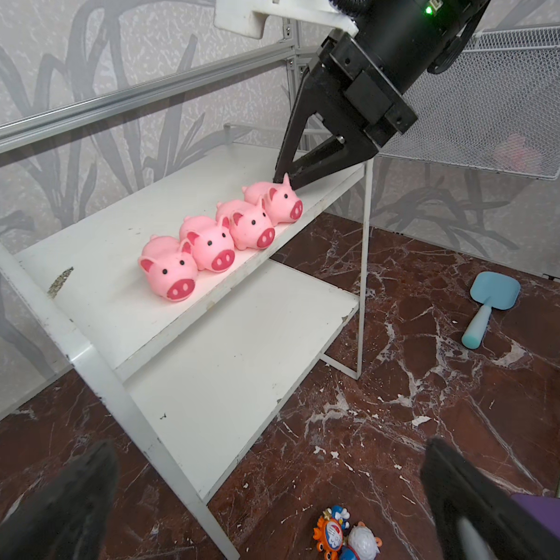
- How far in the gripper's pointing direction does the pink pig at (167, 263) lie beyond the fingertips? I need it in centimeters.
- Approx. 11 centimeters.
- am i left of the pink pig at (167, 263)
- Nope.
